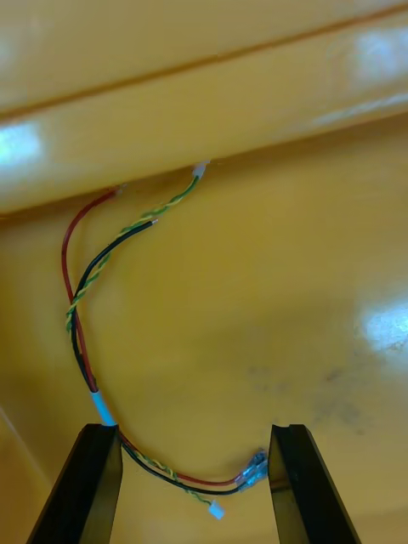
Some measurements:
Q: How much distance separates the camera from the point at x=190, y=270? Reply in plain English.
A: The camera sees the point at x=190, y=270 at a depth of 13.6 centimeters.
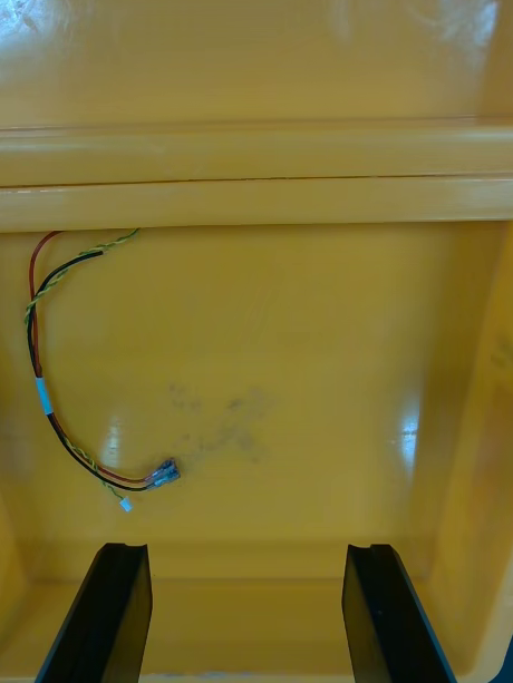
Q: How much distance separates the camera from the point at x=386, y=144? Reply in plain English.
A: The camera sees the point at x=386, y=144 at a depth of 14.4 centimeters.
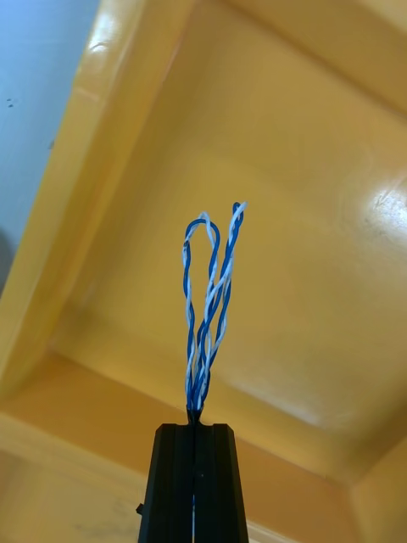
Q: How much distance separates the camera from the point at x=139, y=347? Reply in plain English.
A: The camera sees the point at x=139, y=347 at a depth of 26.5 centimeters.
